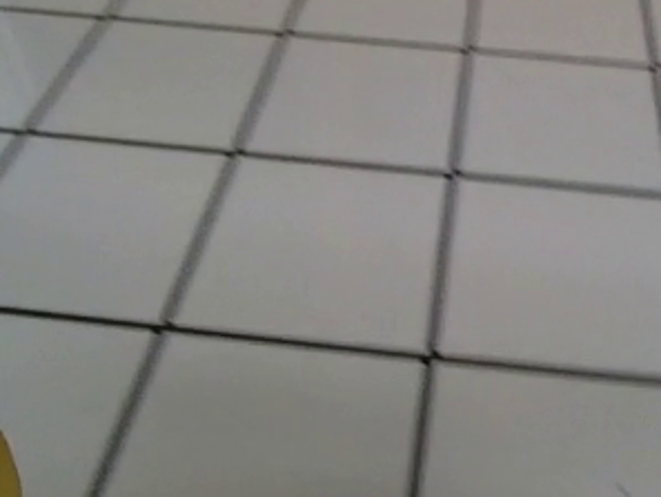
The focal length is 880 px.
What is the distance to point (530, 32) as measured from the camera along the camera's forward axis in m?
0.470

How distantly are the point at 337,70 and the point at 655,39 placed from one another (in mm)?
178

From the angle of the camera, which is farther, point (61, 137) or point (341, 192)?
point (61, 137)

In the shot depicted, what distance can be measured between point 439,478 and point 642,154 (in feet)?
0.624

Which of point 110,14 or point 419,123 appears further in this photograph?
point 110,14

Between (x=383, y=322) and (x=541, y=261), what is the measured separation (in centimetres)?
7.1

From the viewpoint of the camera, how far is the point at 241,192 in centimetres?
39.0

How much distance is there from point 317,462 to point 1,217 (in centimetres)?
17.8

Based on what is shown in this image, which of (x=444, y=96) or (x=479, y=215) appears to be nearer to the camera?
(x=479, y=215)

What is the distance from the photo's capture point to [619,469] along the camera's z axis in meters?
0.290

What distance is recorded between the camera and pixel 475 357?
324mm

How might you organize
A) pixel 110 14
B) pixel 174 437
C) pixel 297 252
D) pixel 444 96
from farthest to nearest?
pixel 110 14 > pixel 444 96 > pixel 297 252 > pixel 174 437

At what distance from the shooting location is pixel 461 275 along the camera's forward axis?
0.351 metres

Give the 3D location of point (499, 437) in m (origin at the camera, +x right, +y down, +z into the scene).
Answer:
(0.058, 0.063, 0.301)

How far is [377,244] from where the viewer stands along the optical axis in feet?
1.197

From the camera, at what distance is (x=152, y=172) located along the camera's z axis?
40.1 centimetres

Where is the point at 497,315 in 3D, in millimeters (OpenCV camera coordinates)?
(64, 25, 337)

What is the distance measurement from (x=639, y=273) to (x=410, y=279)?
9.3 centimetres

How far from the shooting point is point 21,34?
48.1 centimetres

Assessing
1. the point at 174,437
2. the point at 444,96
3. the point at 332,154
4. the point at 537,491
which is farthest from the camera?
the point at 444,96

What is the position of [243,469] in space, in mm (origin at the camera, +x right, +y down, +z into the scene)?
(-27, 70, 299)

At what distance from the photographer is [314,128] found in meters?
0.418

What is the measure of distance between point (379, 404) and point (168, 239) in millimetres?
117
